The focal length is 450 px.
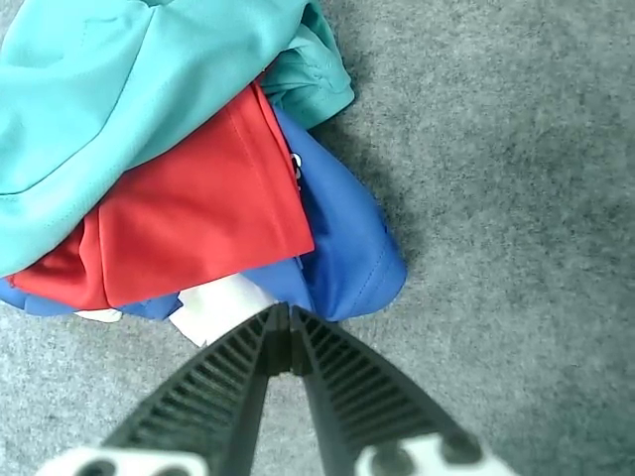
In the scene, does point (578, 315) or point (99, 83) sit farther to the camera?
point (578, 315)

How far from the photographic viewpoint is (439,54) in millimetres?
270

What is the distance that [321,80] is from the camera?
0.25m

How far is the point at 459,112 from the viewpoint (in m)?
0.27

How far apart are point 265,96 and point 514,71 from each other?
0.14m

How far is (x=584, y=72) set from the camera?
25.1cm

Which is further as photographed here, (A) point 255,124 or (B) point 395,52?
(B) point 395,52

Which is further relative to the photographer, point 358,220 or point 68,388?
point 68,388

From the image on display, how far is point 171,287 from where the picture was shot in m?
0.20

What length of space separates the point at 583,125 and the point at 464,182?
7.0 centimetres

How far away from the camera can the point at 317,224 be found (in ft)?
0.82

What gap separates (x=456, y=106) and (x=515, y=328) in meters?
0.13

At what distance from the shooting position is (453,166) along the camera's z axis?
10.47 inches

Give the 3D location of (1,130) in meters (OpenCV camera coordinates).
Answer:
(-0.140, -0.048, 0.199)

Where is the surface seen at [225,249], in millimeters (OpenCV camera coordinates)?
(-44, 5, 216)

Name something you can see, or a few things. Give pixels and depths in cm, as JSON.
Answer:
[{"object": "blue shirt", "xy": [346, 248], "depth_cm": 24.3}, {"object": "red shirt", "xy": [190, 229], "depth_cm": 21.0}, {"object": "teal shirt", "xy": [128, 88], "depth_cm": 19.5}]

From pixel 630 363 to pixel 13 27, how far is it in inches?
14.66

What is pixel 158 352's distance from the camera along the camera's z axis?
0.31 meters
